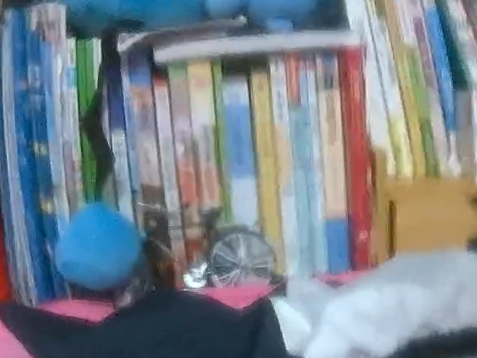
Is the blue plush ball too wide to fit between gripper fingers that open to 1.1 inches? Write 1 for yes and 0 for no. 1
Must the blue plush ball go left or right to be in the horizontal centre of the picture? right
